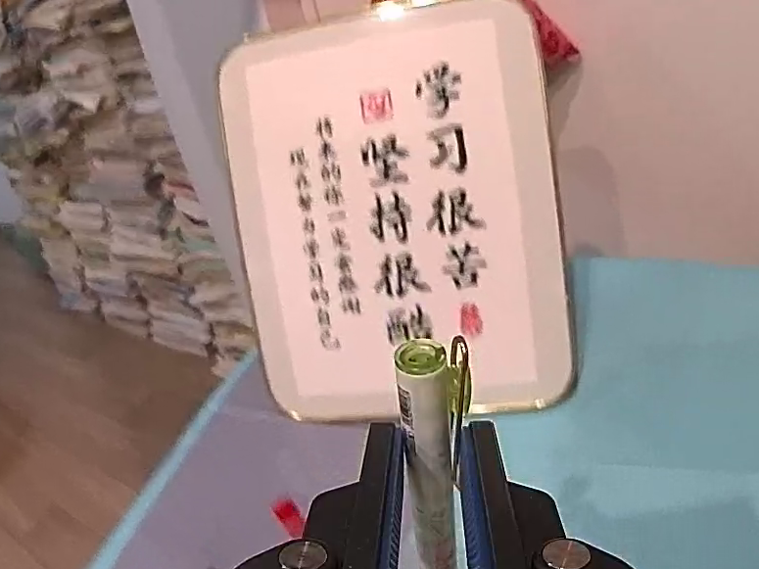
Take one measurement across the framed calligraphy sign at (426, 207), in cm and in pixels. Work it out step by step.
Actual size ≈ 18.8 cm
Edge pixels: (239, 229), (555, 192)
Size in pixels = √((555 − 239)² + (229 − 192)²) = 318 px
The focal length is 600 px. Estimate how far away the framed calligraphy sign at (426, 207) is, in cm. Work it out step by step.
Distance from the camera = focal length × actual size ÷ size in pixels = 600 × 18.8 ÷ 318 = 35.5 cm
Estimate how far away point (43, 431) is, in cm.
117.7
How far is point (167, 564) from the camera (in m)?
0.30
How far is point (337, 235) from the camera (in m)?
0.35
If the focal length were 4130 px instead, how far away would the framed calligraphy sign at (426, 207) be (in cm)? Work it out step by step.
Distance from the camera = focal length × actual size ÷ size in pixels = 4130 × 18.8 ÷ 318 = 244.2 cm
